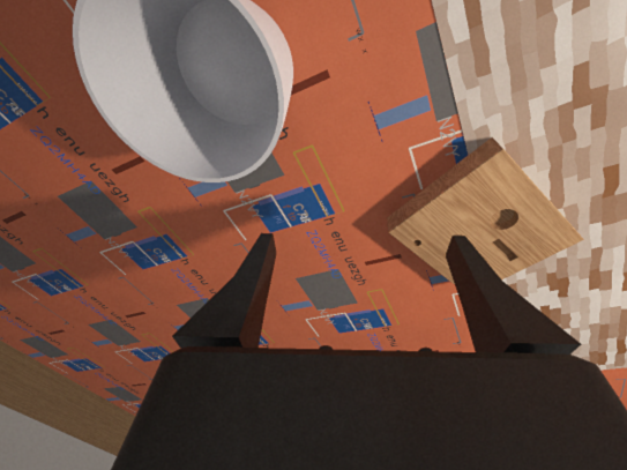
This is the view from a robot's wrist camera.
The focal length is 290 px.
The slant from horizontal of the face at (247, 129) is 79°.
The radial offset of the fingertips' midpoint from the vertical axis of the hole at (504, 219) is 10.9 cm.
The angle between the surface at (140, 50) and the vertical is 9°.
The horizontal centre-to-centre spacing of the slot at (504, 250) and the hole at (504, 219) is 3.2 cm.
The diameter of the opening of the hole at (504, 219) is 2.0 cm.
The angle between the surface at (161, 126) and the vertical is 8°.
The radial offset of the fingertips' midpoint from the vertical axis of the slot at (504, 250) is 12.9 cm.
